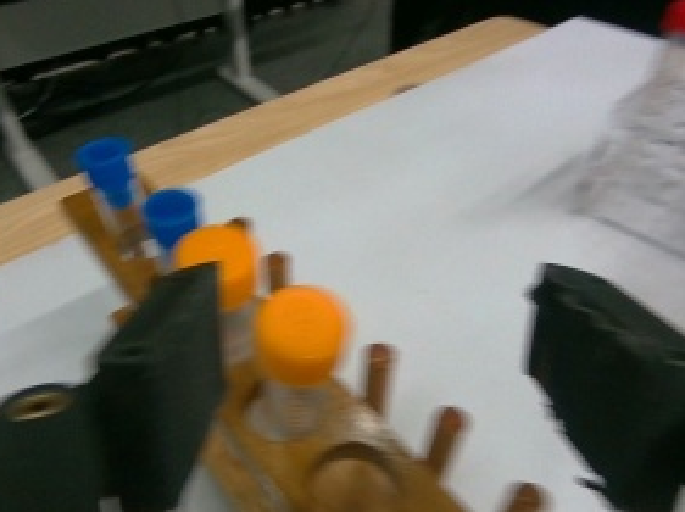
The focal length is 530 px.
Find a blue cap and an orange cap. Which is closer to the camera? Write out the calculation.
Blue cap: at (171, 203), depth ≈ 15.1 cm
Orange cap: at (301, 315), depth ≈ 11.6 cm
Depths: 11.6 < 15.1
Answer: orange cap
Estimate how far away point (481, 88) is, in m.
0.47
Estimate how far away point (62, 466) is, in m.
0.06
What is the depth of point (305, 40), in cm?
211.0
